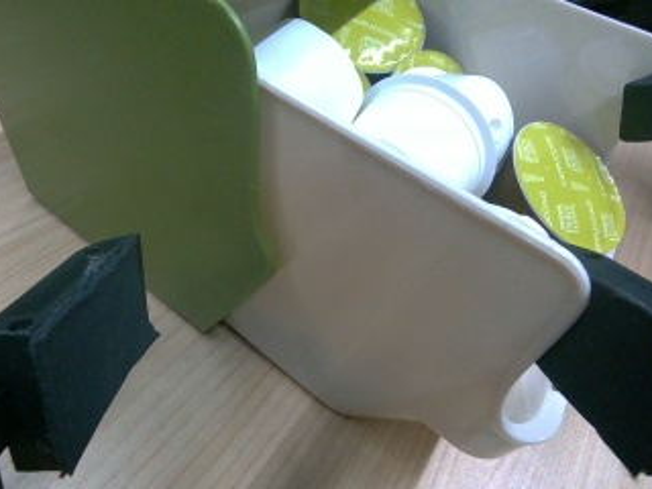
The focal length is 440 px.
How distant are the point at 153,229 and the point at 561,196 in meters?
0.147

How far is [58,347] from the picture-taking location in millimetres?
64

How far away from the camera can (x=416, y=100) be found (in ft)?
0.513

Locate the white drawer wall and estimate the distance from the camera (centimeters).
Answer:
[390, 284], 9.2 centimeters

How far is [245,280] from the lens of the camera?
0.132 m

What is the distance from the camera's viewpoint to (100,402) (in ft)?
0.254

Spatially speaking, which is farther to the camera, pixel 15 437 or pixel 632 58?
pixel 632 58

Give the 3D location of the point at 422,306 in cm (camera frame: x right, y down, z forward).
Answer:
(1.9, 1.2, 9.0)

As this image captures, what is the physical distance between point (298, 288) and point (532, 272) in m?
0.071

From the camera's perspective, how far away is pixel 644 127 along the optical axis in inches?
6.51

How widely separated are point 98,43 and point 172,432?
125mm

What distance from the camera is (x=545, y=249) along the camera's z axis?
0.228 ft

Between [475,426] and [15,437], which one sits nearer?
[15,437]

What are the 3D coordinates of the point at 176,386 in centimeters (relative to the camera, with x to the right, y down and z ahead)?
(-5.6, 5.3, 16.1)

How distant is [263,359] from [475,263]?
0.119 m

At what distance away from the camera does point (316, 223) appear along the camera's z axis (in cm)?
9.4

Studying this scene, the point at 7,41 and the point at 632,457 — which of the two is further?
the point at 7,41

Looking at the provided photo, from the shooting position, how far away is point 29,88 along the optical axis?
5.65 inches
